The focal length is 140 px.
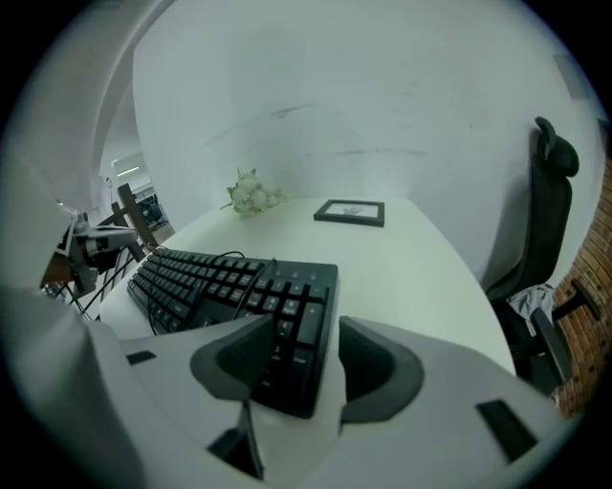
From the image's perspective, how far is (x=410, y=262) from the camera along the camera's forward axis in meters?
0.183

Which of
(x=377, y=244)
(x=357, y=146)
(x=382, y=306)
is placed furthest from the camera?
(x=357, y=146)

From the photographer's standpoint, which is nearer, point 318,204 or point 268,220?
point 268,220

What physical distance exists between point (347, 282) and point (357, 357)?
114 millimetres

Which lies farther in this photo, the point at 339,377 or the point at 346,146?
the point at 346,146

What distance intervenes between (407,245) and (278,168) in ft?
1.449

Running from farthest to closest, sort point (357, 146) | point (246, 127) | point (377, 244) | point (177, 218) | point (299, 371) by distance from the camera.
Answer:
1. point (177, 218)
2. point (246, 127)
3. point (357, 146)
4. point (377, 244)
5. point (299, 371)

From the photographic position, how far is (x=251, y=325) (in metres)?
0.074

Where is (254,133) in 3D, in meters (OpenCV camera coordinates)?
(-0.178, -0.378, 0.397)

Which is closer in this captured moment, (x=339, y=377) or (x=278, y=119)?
(x=339, y=377)

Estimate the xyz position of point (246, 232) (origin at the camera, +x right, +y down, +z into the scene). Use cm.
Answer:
(-15.1, -3.1, 33.5)

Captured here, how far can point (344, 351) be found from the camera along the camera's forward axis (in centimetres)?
7.9

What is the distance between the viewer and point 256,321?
8.0 centimetres

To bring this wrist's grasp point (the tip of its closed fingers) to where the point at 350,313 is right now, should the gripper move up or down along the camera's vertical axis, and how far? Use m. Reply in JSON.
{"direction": "down", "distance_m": 0.020}

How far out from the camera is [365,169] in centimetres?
38.5

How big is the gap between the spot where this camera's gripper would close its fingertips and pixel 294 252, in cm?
14.3

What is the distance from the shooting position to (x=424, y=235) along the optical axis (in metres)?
0.226

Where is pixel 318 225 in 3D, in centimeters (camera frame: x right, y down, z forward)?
(2.4, -4.1, 30.5)

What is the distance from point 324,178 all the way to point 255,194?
22.0 cm

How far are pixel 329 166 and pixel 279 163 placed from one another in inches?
6.55

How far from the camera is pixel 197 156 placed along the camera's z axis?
48.2 centimetres

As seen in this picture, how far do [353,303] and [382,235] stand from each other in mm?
152

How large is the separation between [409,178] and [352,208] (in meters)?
0.232

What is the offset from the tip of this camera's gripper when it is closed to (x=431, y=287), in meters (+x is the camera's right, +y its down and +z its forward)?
(0.161, 0.000, 0.036)

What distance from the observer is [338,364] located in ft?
0.340

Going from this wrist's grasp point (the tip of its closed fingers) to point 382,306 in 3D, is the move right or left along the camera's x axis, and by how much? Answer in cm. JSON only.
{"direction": "right", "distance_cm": 8.9}

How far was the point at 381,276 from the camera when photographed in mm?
174
